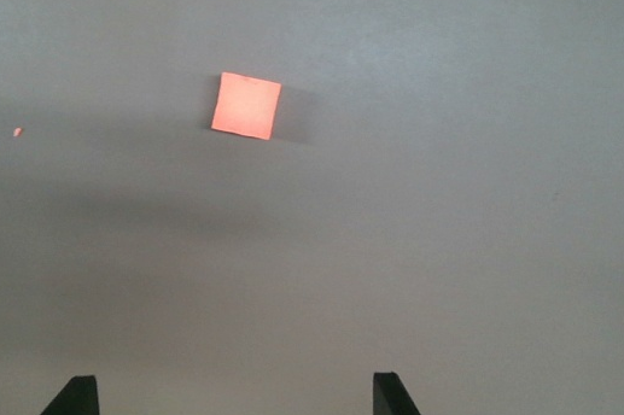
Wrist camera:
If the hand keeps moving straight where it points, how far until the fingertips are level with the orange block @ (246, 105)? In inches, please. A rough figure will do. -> 14in
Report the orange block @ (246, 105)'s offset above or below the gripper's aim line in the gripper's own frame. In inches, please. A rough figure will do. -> 5in up
